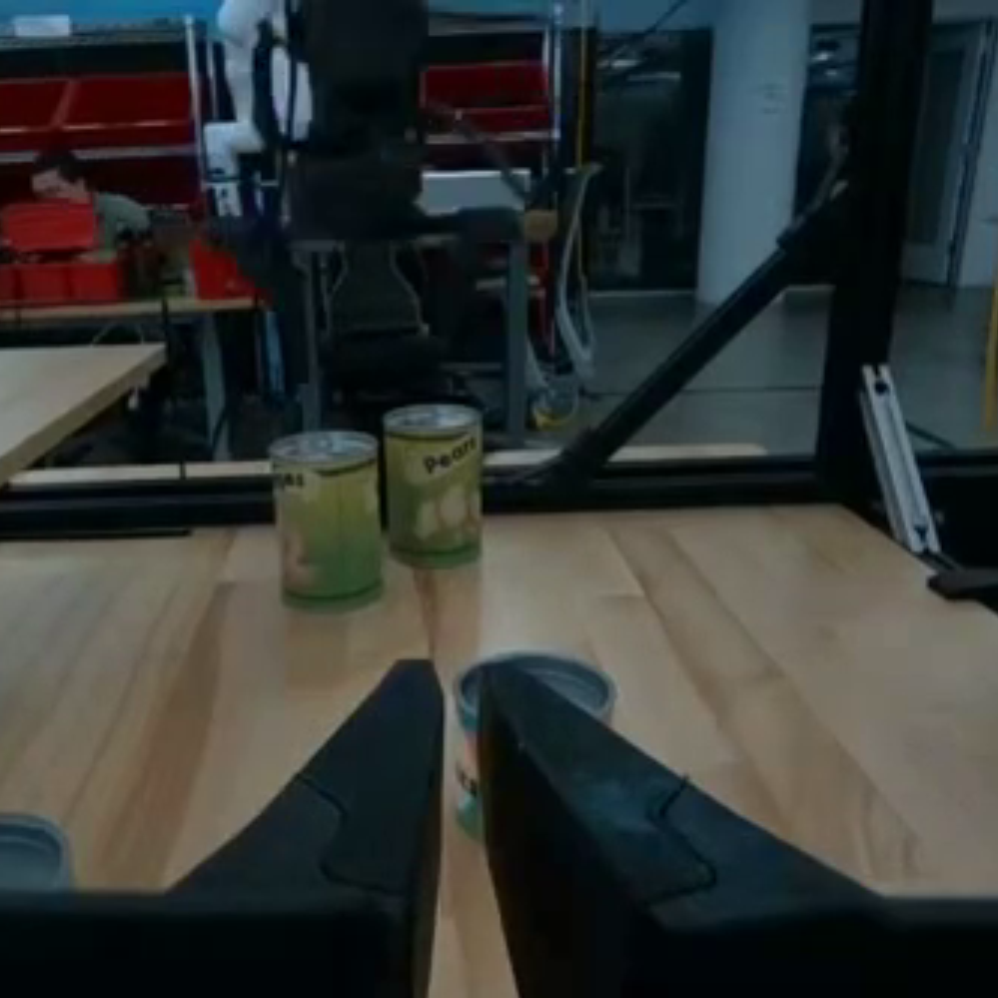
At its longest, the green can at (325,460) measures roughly 11 centimetres.
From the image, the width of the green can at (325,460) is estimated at 6 centimetres.
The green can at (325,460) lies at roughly 58 centimetres from the camera.
